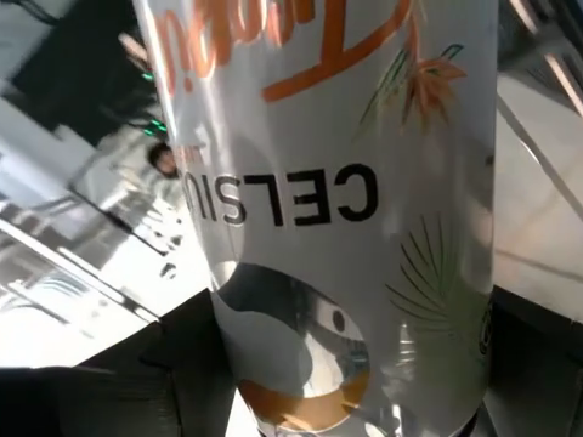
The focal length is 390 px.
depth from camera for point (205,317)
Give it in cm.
7.8 cm
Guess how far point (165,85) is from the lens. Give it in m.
0.064 m
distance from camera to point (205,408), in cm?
7.4 cm
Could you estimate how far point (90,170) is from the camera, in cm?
252.9 cm
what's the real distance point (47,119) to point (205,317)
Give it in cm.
281.6 cm
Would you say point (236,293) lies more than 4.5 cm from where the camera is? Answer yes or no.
yes
